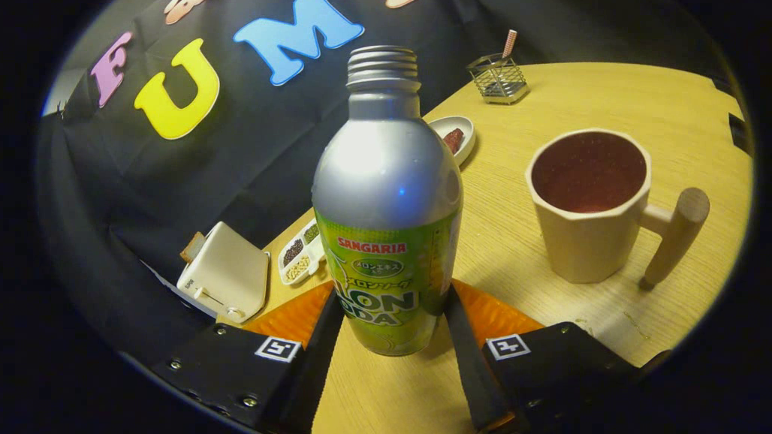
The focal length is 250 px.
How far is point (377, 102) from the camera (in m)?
0.08
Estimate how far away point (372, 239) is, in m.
0.08
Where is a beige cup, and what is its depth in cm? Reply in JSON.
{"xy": [586, 215], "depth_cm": 9.6}
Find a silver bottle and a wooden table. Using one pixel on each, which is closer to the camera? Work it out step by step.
Silver bottle: at (387, 192), depth ≈ 8.0 cm
Wooden table: at (583, 94), depth ≈ 33.8 cm
Compare the depths: 8.0 < 33.8
Closer: silver bottle
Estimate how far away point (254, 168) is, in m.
0.62
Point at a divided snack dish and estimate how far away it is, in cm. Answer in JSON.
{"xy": [301, 252], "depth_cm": 39.8}
